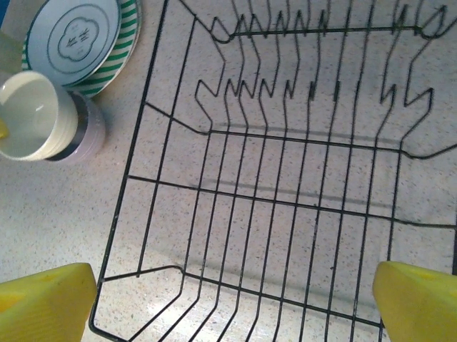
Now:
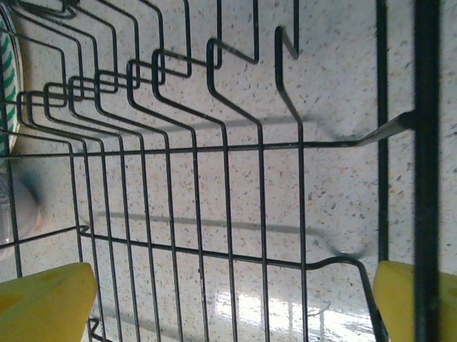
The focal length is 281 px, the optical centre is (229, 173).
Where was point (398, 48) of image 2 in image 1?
[378, 107]
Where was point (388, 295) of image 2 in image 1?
on the gripper
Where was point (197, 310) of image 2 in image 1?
[224, 226]
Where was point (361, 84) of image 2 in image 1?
[358, 118]
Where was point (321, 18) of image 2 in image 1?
[347, 82]
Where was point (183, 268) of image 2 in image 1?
[222, 198]
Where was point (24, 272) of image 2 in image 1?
[61, 187]
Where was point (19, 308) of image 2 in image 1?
on the gripper
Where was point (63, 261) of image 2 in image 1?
[111, 182]
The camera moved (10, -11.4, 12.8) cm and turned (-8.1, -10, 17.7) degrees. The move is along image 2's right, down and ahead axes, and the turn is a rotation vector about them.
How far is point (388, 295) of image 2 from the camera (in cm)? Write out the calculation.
In image 1: it moves with the camera, so can't triangulate
Depth ≈ 8.6 cm
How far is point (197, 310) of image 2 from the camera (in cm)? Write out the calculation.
In image 1: (224, 226)
Lens distortion: small
Corrected for the turn = (224, 226) rotated by (8.1, 10, -17.7) degrees = (283, 178)
Disparity in y = 178 - 310 = -132 px
Pixels from centre = 178 - 173 = 5 px
Depth = (focal length × move down - pixels from centre × move ahead) / disparity = (281 × (-11.4) - 5 × 12.8) / (-132) = (-3203.4 - 64) / (-132) = -3267.4 / (-132) = 24.8 cm
